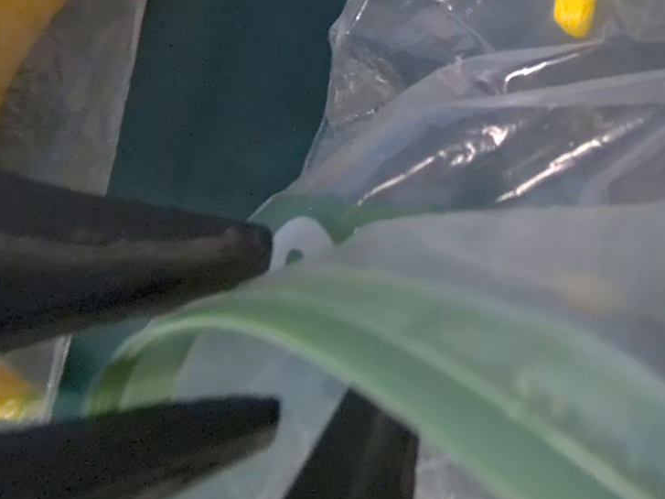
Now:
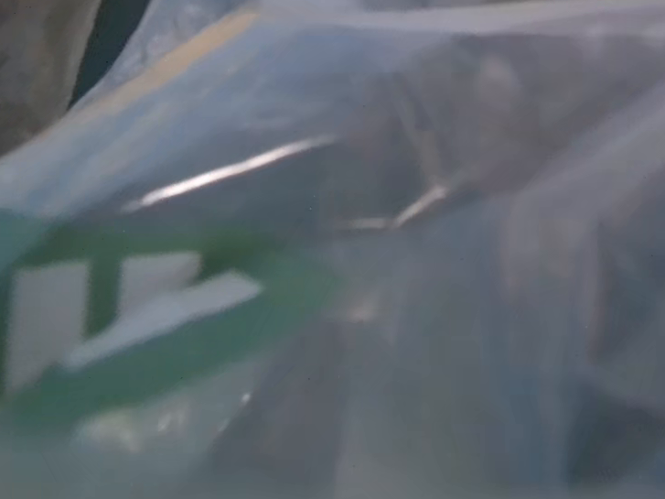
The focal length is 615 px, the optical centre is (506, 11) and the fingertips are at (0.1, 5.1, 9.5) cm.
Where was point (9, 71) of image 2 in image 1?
[60, 139]
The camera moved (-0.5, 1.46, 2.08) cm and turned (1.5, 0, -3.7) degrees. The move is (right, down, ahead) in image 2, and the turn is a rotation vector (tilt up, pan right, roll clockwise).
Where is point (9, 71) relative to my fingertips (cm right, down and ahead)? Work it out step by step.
Match in image 1: (60, 139)
Lens distortion: small, but non-square pixels can throw off triangulation
Depth ≈ 18.2 cm
Right of the camera = (x - centre x) * depth / focal length = (9 - 506) * 18.2 / 615 = -14.7 cm
Down from the camera = (y - centre y) * depth / focal length = (71 - 11) * 18.2 / 615 = 1.8 cm
Offset = (right, down, depth) - fingertips = (-14.7, 1.8, 18.2) - (0.1, 5.1, 9.5) = (-14.8, -3.3, 8.7) cm
If I closed now, would that point be between the fingertips? no
